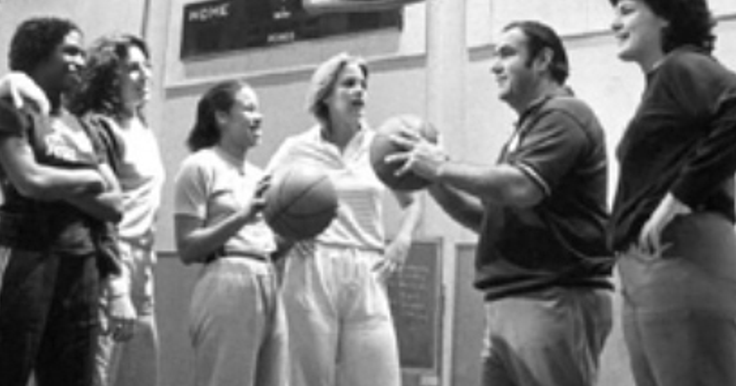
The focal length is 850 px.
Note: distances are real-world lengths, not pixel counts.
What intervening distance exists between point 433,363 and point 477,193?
4.89 metres

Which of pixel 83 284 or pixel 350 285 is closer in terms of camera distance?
pixel 83 284

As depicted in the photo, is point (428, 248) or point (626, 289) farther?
point (428, 248)

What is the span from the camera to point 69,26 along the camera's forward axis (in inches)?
107

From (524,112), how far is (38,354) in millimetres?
1594

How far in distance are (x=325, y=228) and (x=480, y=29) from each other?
6.06m

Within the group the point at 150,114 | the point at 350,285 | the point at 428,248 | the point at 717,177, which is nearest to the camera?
the point at 717,177

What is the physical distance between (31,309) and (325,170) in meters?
1.27

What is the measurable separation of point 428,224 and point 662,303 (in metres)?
6.31

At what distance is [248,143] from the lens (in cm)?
324

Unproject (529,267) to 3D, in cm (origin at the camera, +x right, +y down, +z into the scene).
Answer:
(44, 20, 236)

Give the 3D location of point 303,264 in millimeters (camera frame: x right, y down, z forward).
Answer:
(-235, 260, 3078)

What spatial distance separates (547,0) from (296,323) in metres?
6.16

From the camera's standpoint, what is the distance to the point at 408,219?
142 inches

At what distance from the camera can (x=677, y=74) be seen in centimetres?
226

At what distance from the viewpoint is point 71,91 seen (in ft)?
9.23

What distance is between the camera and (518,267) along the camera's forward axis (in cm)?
238

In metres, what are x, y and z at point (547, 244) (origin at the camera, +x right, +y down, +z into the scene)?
(0.48, 0.14, 2.37)

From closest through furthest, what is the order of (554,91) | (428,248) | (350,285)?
(554,91) < (350,285) < (428,248)

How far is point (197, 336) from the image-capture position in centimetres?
285

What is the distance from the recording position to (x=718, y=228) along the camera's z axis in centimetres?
215

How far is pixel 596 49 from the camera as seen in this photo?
8.19m

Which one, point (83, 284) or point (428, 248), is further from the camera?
point (428, 248)
